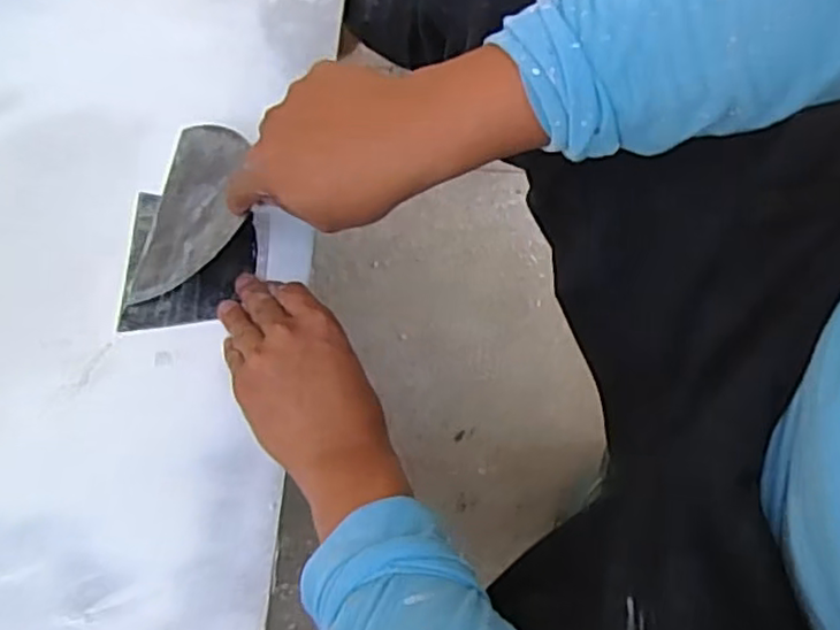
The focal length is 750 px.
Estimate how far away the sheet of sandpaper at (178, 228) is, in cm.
53.1
